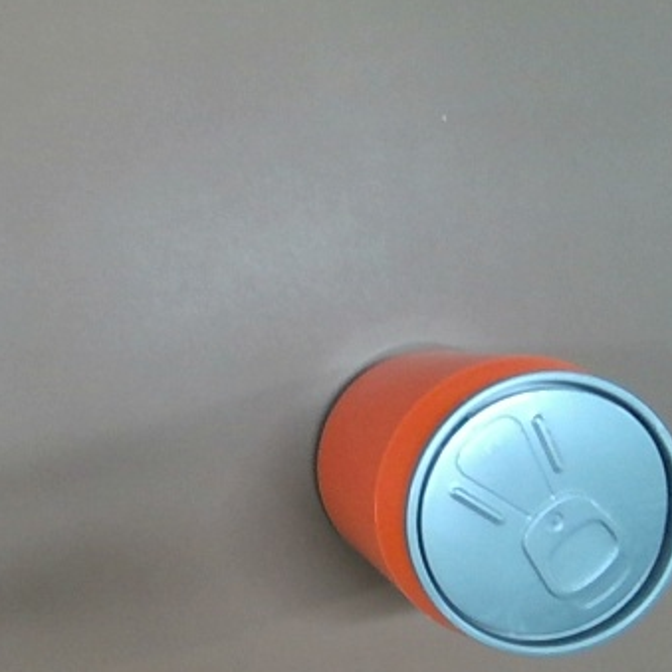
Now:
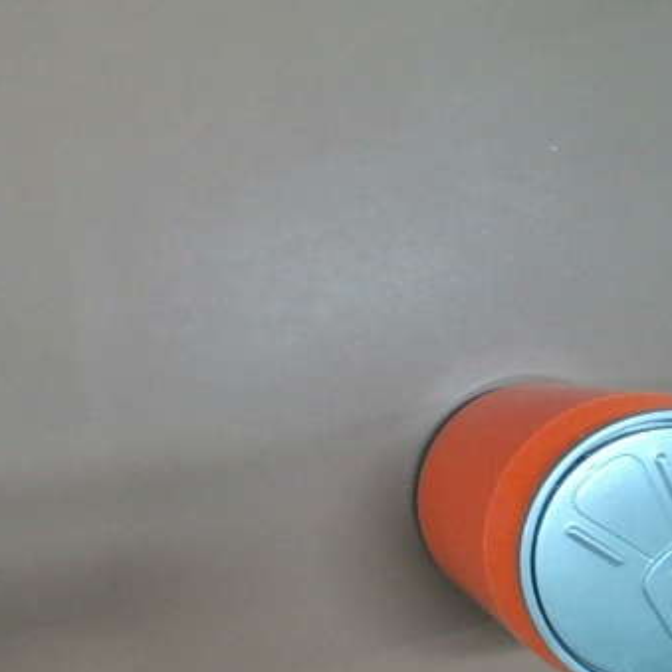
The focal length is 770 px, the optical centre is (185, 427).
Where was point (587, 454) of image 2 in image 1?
[469, 417]
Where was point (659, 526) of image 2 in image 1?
[536, 484]
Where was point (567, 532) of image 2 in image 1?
[452, 493]
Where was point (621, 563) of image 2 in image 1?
[502, 522]
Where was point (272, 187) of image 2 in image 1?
[168, 154]
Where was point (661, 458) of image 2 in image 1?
[537, 419]
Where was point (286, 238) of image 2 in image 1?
[183, 207]
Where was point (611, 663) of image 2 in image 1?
[493, 618]
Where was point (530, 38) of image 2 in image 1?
[420, 8]
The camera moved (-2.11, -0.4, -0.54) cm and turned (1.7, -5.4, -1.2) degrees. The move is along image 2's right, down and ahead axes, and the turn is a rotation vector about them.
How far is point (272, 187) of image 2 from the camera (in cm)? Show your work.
In image 1: (168, 154)
Lens distortion: small
With the camera's turn undone = (168, 154) rotated by (-1.7, 5.4, 1.2) degrees = (246, 179)
Disparity in x = 246 − 272 = -26 px
Pixels from centre = 246 − 185 = 61 px
Depth = (focal length × move right − pixels from centre × move ahead) ÷ disparity = (770 × (-2.11) − 61 × (-0.54)) ÷ (-26) = (-1624.7 − (-32.94)) ÷ (-26) = -1591.76 ÷ (-26) = 61.2 cm
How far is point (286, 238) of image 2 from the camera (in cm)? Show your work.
In image 1: (183, 207)
Lens distortion: small
With the camera's turn undone = (183, 207) rotated by (-1.7, 5.4, 1.2) degrees = (260, 231)
Disparity in x = 260 − 286 = -26 px
Pixels from centre = 260 − 185 = 75 px
Depth = (focal length × move right − pixels from centre × move ahead) ÷ disparity = (770 × (-2.11) − 75 × (-0.54)) ÷ (-26) = (-1624.7 − (-40.5)) ÷ (-26) = -1584.2 ÷ (-26) = 60.9 cm
